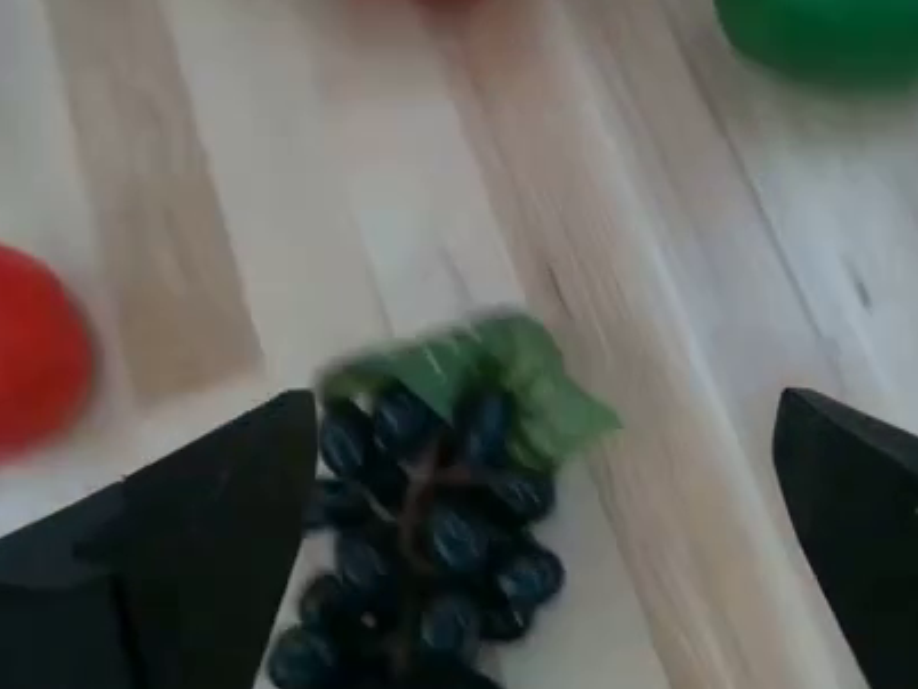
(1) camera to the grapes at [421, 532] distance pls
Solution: About 7.4 inches.
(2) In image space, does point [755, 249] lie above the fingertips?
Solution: Yes.
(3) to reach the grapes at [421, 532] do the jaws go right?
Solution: No.
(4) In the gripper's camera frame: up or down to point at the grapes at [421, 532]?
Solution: Down.
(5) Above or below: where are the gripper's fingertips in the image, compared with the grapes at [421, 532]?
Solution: Above.
